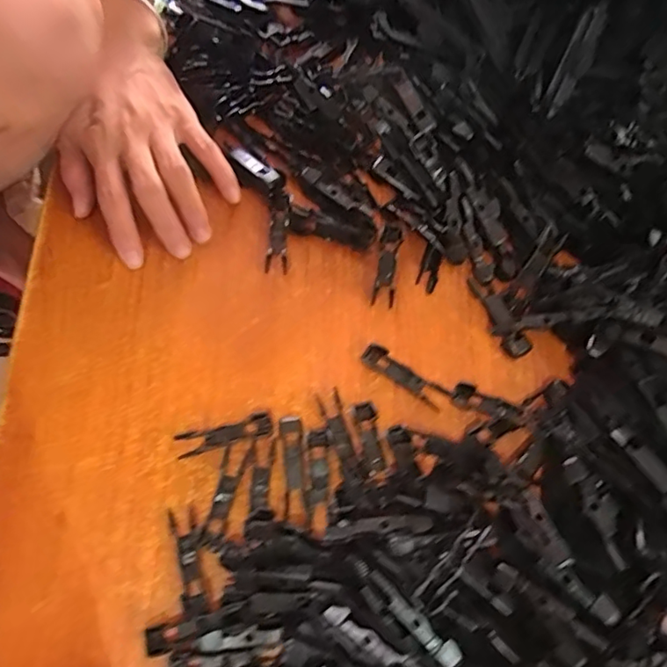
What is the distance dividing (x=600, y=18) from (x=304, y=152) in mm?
205

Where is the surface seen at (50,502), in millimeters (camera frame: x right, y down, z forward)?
(-156, 93, 302)

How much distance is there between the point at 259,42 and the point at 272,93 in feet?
0.136

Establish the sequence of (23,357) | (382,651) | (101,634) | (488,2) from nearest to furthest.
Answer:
(382,651), (101,634), (23,357), (488,2)

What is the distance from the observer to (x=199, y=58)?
38.6 cm

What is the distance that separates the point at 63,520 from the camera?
0.300 metres

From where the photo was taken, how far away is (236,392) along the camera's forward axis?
32.8 cm

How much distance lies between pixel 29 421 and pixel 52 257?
0.339 ft

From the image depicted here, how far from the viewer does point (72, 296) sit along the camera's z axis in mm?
340

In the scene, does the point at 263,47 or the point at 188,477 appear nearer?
the point at 188,477

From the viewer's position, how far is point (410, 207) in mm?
364

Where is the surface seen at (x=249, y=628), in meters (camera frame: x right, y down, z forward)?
(-0.043, 0.149, 0.279)

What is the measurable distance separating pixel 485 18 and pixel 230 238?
0.711 ft

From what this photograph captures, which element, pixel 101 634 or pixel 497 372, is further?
pixel 497 372

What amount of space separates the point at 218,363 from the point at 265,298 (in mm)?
51

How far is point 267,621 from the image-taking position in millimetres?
283

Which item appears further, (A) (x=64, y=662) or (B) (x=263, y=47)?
(B) (x=263, y=47)

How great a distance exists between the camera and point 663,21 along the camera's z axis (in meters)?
0.362

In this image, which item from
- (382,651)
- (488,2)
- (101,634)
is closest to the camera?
(382,651)

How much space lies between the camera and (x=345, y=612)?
0.271m

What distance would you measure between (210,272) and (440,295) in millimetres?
146

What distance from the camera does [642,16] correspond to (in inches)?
14.38

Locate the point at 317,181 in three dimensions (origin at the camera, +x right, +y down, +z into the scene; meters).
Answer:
(-0.010, -0.098, 0.364)
